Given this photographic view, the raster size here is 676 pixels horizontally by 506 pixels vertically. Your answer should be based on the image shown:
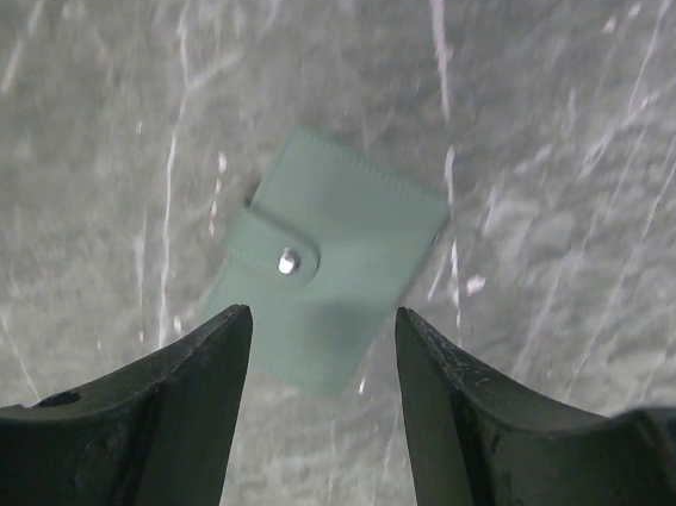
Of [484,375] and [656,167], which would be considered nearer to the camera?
[484,375]

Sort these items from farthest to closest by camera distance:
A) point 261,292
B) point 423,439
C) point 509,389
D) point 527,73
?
point 261,292 > point 527,73 > point 423,439 > point 509,389

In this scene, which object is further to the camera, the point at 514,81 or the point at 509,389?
the point at 514,81

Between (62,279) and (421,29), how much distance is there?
202 millimetres

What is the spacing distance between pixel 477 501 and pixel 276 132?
0.17m

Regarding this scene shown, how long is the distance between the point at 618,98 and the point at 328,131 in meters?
0.12

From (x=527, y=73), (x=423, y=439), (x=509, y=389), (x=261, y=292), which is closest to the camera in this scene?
(x=509, y=389)

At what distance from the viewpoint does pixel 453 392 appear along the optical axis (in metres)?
0.08

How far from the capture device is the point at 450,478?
8.2 cm

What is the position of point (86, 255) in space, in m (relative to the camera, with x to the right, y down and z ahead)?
(-0.121, 0.001, 0.224)

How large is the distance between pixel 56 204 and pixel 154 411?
181 mm

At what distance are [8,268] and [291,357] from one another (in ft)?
0.48

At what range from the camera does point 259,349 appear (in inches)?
9.06

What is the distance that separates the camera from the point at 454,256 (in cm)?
21.6

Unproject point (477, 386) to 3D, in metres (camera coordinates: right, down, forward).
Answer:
(0.026, 0.025, 0.085)

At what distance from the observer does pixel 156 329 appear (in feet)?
0.76

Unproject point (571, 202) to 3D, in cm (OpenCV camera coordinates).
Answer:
(10.5, -2.2, 20.8)

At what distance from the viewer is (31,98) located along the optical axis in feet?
0.69

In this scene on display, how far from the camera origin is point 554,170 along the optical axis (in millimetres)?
206

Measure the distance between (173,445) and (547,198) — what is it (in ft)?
0.61

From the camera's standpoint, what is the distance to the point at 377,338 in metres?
0.23

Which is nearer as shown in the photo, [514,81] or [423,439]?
[423,439]

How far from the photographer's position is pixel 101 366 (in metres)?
0.24
